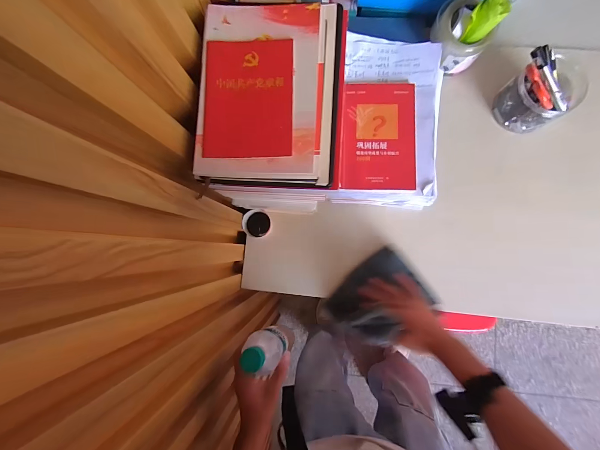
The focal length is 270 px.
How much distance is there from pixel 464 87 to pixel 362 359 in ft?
3.739

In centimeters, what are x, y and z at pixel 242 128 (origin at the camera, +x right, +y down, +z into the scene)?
(-6.6, -11.2, 30.9)

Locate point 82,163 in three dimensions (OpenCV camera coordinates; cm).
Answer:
(-15.7, -4.5, 19.4)

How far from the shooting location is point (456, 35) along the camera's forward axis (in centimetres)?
52.8

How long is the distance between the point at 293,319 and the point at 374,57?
3.714 feet

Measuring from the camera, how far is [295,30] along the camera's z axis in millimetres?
320

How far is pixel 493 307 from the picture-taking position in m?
0.836

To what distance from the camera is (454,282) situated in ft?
2.984

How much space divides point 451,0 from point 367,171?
381 mm

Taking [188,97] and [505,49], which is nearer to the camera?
[188,97]

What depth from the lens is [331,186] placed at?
343mm

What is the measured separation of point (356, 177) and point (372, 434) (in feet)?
1.674

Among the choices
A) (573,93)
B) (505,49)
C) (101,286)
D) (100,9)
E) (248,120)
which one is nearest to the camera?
(100,9)

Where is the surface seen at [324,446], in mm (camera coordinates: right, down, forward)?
(46, 420, 509)

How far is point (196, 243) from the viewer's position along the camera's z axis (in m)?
0.388

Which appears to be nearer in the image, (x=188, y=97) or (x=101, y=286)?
(x=101, y=286)

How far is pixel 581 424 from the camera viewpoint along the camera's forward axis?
3.976 feet

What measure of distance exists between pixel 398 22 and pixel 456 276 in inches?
29.84

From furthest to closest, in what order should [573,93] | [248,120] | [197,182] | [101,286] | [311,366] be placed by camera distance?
[311,366], [573,93], [197,182], [248,120], [101,286]

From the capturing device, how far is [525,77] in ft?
1.662

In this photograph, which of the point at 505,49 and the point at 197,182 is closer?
the point at 197,182

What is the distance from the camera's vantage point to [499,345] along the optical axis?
1255 mm

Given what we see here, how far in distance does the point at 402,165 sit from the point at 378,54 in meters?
0.230
